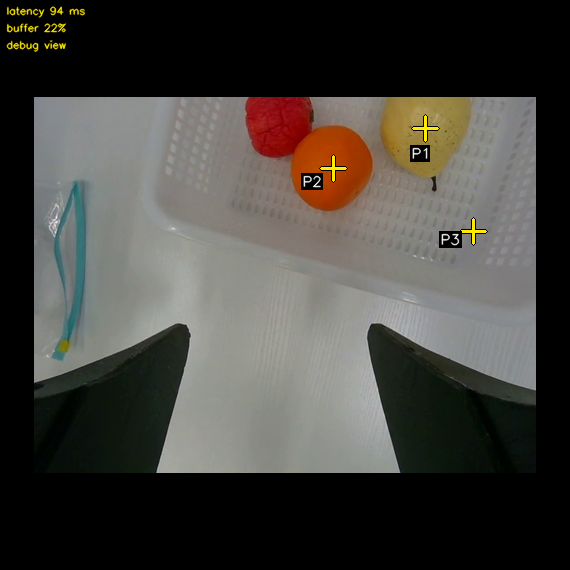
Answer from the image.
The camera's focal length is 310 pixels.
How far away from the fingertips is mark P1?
Distance from the fingertips to mark P1: 225 millimetres.
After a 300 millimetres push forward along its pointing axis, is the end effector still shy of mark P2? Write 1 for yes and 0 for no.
0
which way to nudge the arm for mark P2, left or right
To line up with mark P2, the gripper must shift right.
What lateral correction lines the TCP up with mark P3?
Seen from the wrist camera, mark P3 is offset from the fingertips by 198 millimetres right.
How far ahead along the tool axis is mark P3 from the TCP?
The along-axis distance from the fingertips to mark P3 works out to 165 millimetres.
